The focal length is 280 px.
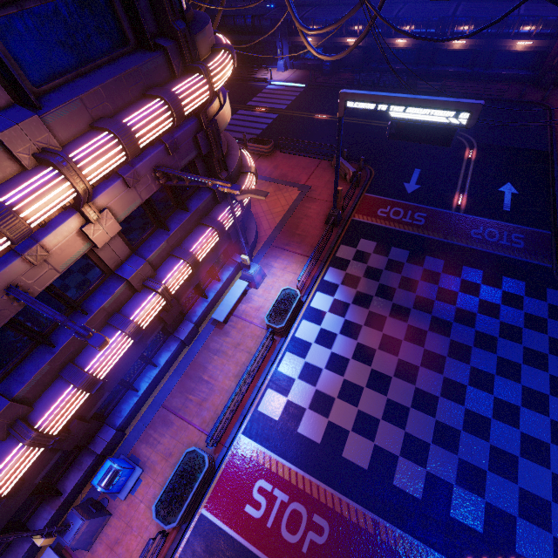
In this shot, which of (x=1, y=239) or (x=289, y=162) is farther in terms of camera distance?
(x=289, y=162)

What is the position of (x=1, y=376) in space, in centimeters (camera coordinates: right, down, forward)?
(-727, 254, 730)

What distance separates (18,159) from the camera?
18.8ft

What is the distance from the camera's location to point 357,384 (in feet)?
38.7

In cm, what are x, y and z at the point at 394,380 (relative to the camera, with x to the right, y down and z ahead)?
(486, 427, 1173)

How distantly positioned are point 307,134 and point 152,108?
65.8 ft

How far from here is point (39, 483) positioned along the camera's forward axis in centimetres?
940

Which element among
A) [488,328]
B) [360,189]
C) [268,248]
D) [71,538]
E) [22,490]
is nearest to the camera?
[22,490]

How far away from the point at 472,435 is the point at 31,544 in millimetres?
15585

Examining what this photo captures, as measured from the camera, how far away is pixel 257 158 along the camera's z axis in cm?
2280

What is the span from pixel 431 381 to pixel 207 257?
10964mm

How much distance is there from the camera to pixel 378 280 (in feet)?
48.5

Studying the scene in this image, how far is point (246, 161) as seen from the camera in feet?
45.8

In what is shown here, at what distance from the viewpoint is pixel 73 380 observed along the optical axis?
25.9 feet

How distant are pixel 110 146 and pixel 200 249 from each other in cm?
475

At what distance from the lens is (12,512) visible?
26.8 ft

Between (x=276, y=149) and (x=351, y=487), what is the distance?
74.7 feet

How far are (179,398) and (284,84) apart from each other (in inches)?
1337

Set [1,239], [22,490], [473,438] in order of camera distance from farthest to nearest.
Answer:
1. [473,438]
2. [22,490]
3. [1,239]

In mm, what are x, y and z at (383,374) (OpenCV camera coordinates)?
(4455, 4082, 11930)

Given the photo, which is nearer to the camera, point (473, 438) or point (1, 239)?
point (1, 239)

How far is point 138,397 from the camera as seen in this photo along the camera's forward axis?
11578 mm

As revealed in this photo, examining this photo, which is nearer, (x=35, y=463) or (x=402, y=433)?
(x=35, y=463)
